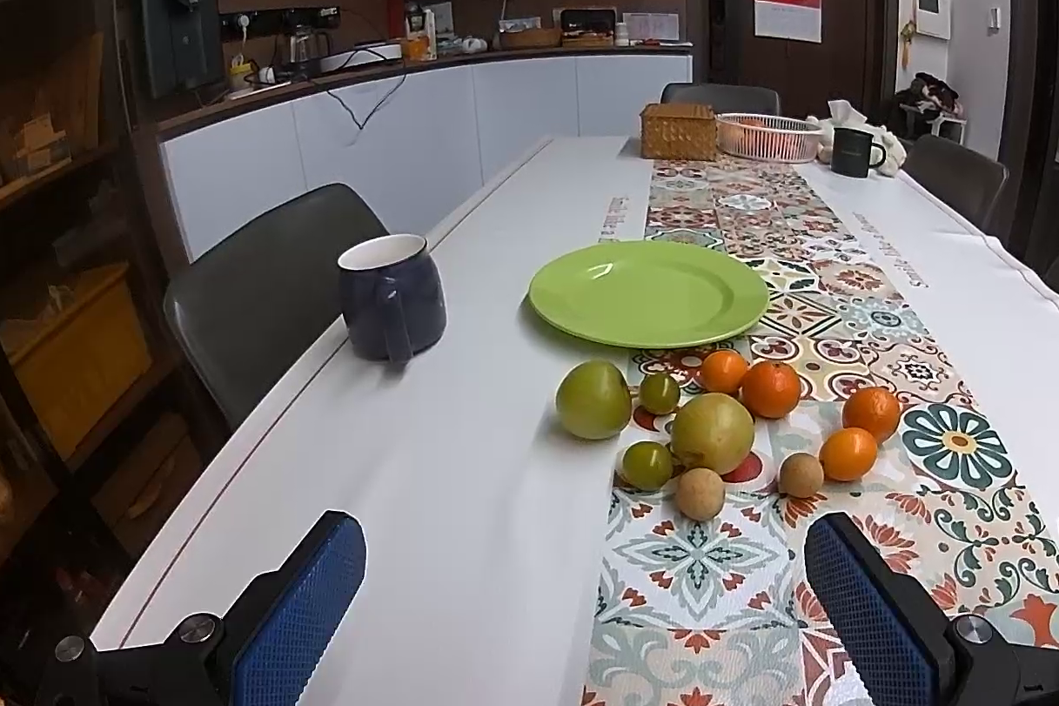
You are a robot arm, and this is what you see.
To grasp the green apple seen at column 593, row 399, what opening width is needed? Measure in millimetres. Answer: That'd be about 49 mm.
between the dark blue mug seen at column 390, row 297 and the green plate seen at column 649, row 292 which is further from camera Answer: I'd go with the green plate.
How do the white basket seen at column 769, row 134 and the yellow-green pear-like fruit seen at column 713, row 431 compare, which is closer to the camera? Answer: The yellow-green pear-like fruit is closer.
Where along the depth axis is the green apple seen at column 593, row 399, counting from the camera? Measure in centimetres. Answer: 31.8 cm from the camera.
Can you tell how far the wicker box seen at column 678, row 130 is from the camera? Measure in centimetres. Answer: The depth is 100.9 cm.
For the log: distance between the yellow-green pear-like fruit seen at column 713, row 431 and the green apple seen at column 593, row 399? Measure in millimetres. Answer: I get 75 mm.
